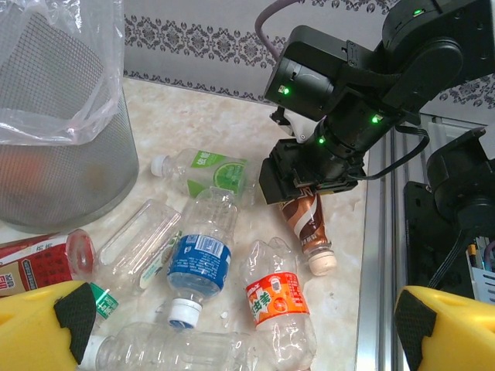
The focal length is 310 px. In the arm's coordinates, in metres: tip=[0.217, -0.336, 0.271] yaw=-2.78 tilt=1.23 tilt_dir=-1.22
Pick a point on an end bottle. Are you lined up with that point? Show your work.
End bottle: pixel (305, 220)
Spot straight below the gripper: below the picture
Gap right in the picture ~ 0.081 m
Gap up in the picture ~ 0.192 m
Picture right, in the arm's axes = (cos(yaw), sin(yaw)) = (cos(-2.78), sin(-2.78)) = (-0.935, -0.354)
Picture up, in the arm's axes = (-sin(yaw), cos(yaw)) = (0.354, -0.935)
Move = gap right * picture right + gap up * picture up = 0.081 * (-0.935, -0.354) + 0.192 * (0.354, -0.935) = (-0.008, -0.208) m
New position = tip + move = (0.217, -0.336) + (-0.008, -0.208) = (0.209, -0.544) m
Length of the move = sqrt((-0.008)**2 + (-0.208)**2) = 0.208 m
Lined up (within 0.02 m)? 0.208 >= 0.02, so no
